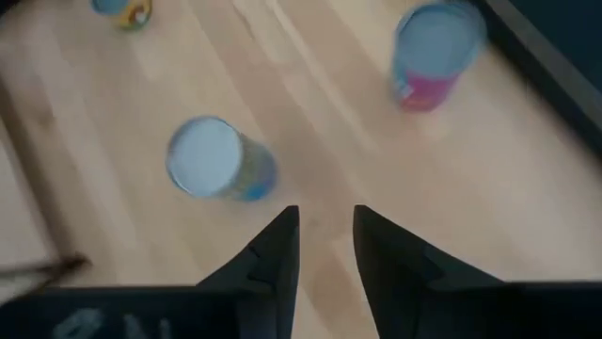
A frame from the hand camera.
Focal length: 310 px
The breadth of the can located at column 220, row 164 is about 6.0 cm.
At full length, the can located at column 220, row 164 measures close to 10.1 cm.
